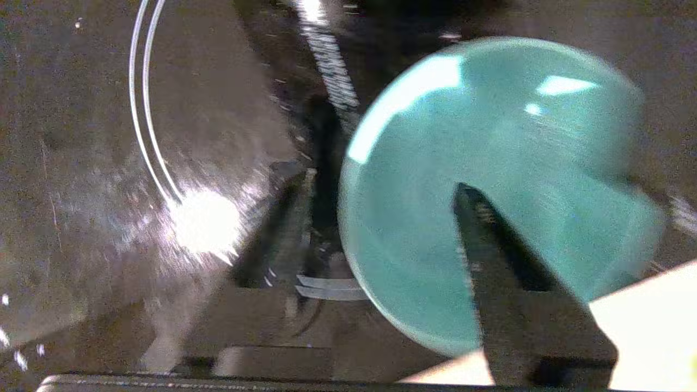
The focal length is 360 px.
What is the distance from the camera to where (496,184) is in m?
0.171

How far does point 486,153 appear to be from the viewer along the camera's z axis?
171 millimetres

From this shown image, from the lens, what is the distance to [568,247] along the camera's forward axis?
0.169 m

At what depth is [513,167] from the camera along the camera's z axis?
170 millimetres

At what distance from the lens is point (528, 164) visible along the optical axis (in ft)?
0.559

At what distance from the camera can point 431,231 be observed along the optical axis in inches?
7.17

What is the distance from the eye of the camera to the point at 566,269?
169 mm

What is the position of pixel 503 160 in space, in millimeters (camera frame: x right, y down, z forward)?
(75, -19, 170)

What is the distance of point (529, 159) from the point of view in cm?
17.0

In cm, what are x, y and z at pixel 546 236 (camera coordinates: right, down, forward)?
(9.6, 1.8, 17.1)

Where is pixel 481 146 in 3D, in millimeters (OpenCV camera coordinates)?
(64, -26, 171)

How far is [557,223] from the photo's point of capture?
17.0 cm
